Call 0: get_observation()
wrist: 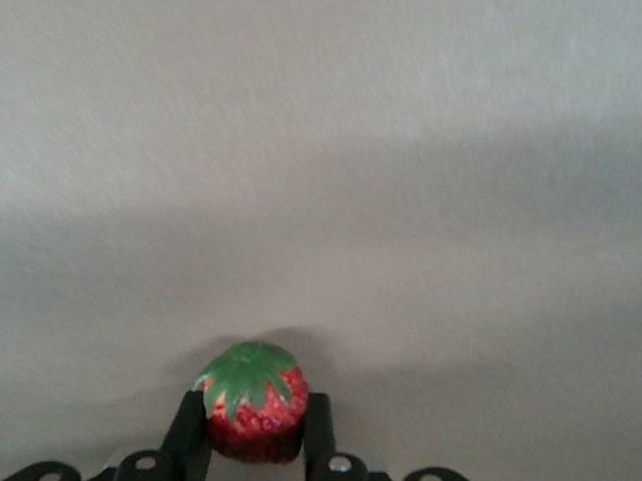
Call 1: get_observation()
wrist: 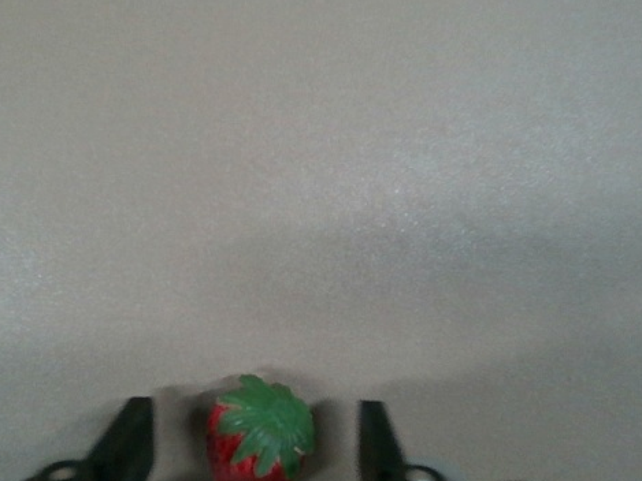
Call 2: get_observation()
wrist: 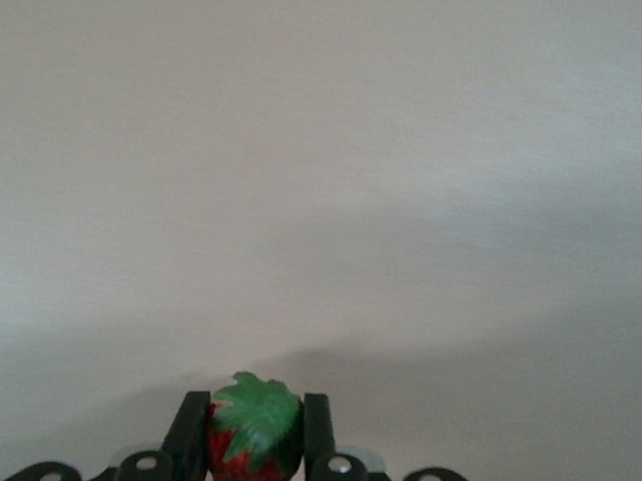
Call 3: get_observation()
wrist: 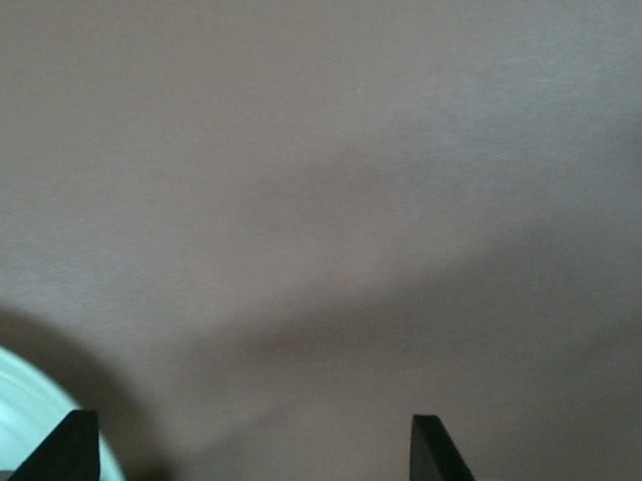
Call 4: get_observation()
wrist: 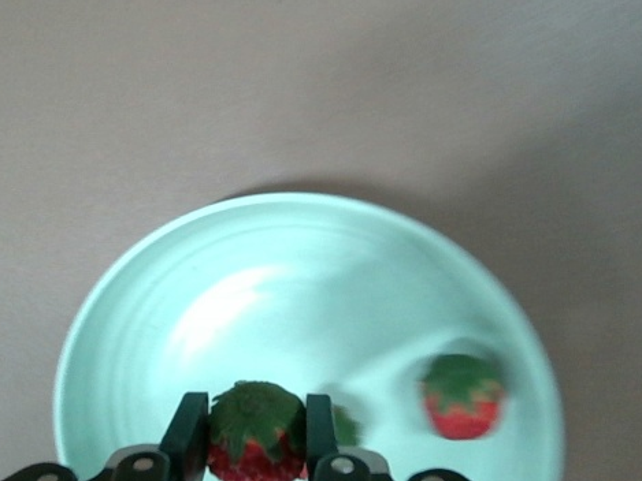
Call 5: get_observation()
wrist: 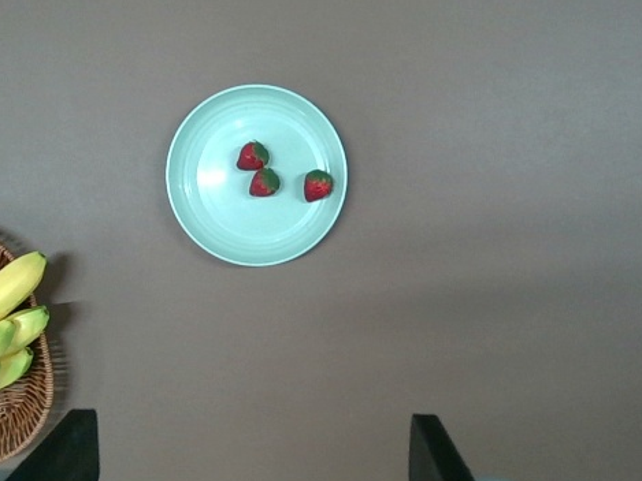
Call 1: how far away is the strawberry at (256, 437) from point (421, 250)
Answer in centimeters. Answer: In the real scene, point (421, 250) and the strawberry at (256, 437) are separated by 8.0 cm, point to point.
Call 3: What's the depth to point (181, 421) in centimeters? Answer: Point (181, 421) lies at roughly 22.6 cm from the camera.
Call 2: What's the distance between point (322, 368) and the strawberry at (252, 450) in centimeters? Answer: The distance of point (322, 368) from the strawberry at (252, 450) is about 6.8 cm.
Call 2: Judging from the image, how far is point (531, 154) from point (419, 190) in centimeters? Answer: The vector from point (531, 154) to point (419, 190) has a length of 4.9 cm.
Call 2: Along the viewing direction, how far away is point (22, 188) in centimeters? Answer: The estimated depth of point (22, 188) from the camera is 19.3 cm.
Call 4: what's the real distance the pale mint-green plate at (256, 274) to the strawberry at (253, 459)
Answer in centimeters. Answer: The pale mint-green plate at (256, 274) and the strawberry at (253, 459) are 8.7 cm apart.
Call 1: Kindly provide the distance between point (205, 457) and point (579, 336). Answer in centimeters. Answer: The vector from point (205, 457) to point (579, 336) has a length of 13.3 cm.
